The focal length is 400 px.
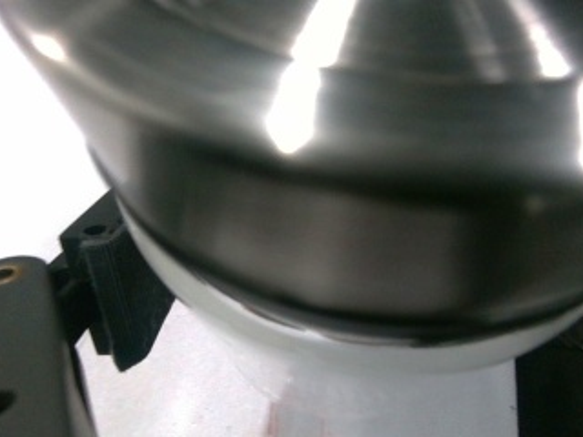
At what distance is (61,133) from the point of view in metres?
0.255

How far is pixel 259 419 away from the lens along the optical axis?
0.557 feet

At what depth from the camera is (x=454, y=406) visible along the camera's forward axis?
0.567ft

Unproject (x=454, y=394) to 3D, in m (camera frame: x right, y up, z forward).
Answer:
(0.075, -0.081, 0.176)

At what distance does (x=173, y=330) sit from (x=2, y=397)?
141 millimetres

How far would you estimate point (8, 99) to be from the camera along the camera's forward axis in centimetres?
27.2

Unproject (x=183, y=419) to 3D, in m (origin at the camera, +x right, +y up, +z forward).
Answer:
(-0.045, -0.085, 0.169)

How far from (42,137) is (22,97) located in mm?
44

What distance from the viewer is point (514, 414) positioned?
0.171 metres

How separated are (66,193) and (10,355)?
195 millimetres

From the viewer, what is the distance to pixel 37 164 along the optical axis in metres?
0.240

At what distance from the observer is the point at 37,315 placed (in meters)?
0.063

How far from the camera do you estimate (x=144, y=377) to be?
0.178m

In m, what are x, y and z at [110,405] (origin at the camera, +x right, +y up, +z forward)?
(-0.077, -0.079, 0.172)

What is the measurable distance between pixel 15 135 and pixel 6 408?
0.252 metres

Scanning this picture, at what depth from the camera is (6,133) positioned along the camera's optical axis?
253mm

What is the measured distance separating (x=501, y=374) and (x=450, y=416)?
0.034 meters
